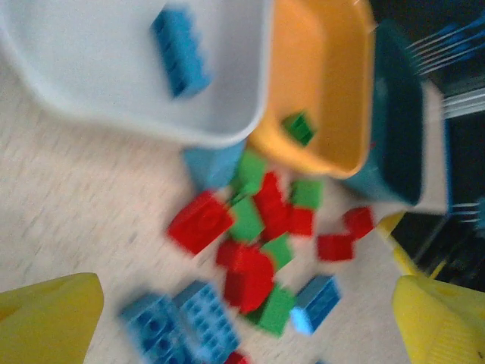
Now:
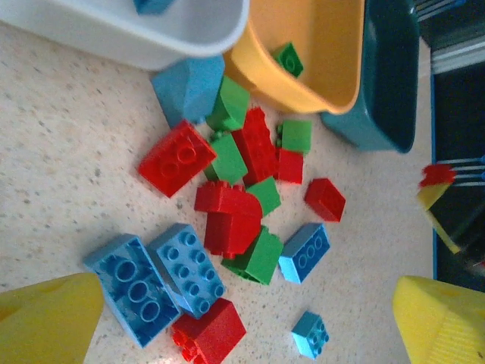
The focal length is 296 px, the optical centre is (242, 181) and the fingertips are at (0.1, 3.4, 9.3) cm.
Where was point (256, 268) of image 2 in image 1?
[269, 321]
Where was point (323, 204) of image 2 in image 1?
[334, 254]
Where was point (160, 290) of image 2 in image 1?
[183, 342]
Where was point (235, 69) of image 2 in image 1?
[254, 141]
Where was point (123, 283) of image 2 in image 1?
[151, 337]
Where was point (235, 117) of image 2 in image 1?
[253, 182]
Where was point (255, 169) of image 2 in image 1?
[270, 227]
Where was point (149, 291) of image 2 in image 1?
[173, 344]
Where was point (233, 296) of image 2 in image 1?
[248, 346]
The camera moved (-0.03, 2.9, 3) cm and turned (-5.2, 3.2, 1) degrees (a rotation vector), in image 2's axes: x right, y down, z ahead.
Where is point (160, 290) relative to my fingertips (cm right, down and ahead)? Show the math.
Match in image 1: (183, 342)
Lens distortion: small, but the point shifts too little to triangulate reliably
Depth ≈ 19.5 cm
Right of the camera = (x - centre x) × depth / focal length = (160 - 242) × 19.5 / 296 = -5.4 cm
Down from the camera = (y - centre y) × depth / focal length = (290 - 181) × 19.5 / 296 = 7.2 cm
Offset = (right, down, depth) - fingertips = (-5.4, 7.2, 19.5) - (0.1, 3.4, 9.3) = (-5.5, 3.8, 10.2) cm
Would the fingertips close on that exact spot? no
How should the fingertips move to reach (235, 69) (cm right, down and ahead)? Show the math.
Match in image 1: (254, 141)
Lens distortion: small
Without the rotation = (254, 141) rotated by (5.2, -3.2, -1) degrees = (237, 113)
Shift in y = 113 - 69 = 44 px
Pixels from centre = 113 - 181 = -68 px
Depth = (focal length × move down - pixels from centre × move ahead) / shift = (296 × 2.9 - (-68) × 3) / 44 = (858.4 - (-204)) / 44 = 1062.4 / 44 = 24.1 cm
Right of the camera = (x - centre x) × depth / focal length = (235 - 242) × 24.1 / 296 = -0.6 cm
Down from the camera = (y - centre y) × depth / focal length = (69 - 181) × 24.1 / 296 = -9.1 cm
Offset = (right, down, depth) - fingertips = (-0.6, -9.1, 24.1) - (0.1, 3.4, 9.3) = (-0.7, -12.5, 14.8) cm
Would the fingertips close on that exact spot? no
